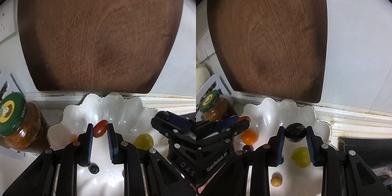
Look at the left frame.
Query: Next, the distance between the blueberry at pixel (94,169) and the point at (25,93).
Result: 11.3 in
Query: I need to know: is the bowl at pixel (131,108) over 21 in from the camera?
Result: no
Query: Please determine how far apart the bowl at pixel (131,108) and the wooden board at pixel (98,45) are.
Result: 7.1 in
